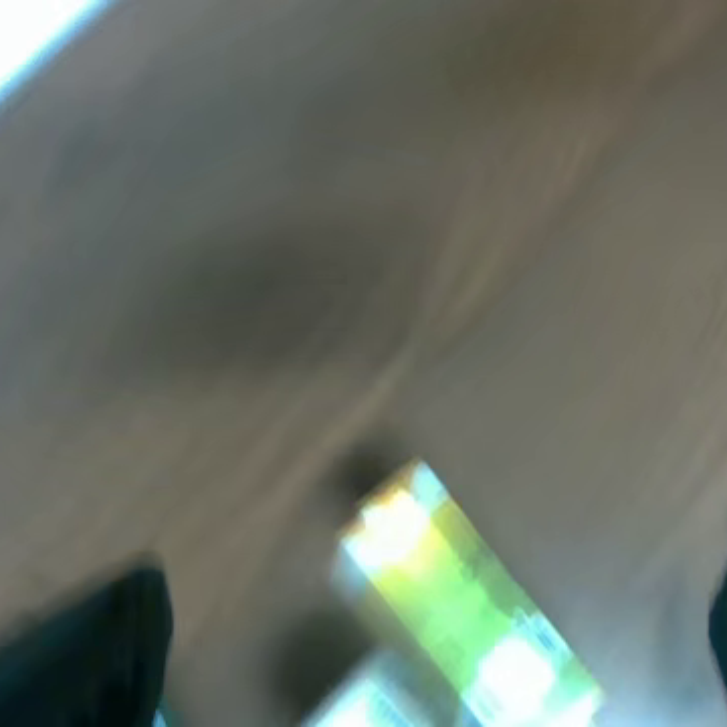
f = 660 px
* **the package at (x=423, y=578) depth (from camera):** 11.6 inches
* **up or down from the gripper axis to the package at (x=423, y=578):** down
